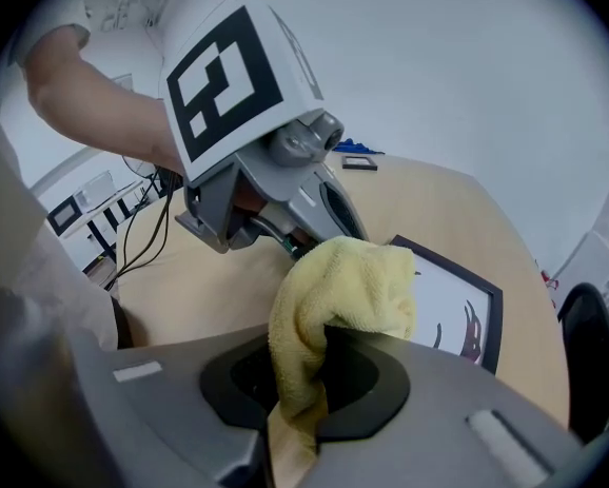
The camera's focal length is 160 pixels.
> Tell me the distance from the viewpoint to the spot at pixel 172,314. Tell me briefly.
Roughly 5.5 inches from the viewpoint.
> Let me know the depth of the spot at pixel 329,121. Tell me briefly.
Depth: 3.3 inches.
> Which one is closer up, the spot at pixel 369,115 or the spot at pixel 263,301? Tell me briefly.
the spot at pixel 263,301
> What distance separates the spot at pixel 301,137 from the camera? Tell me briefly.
Close to 3.0 inches.
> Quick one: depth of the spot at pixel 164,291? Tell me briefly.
I'd say 6.5 inches.
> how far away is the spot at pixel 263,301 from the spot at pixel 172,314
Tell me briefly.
4.3 inches or so.
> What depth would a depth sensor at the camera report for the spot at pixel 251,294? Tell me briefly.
Depth: 6.2 inches.
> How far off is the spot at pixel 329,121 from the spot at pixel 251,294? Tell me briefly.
Somewhere around 6.4 inches.
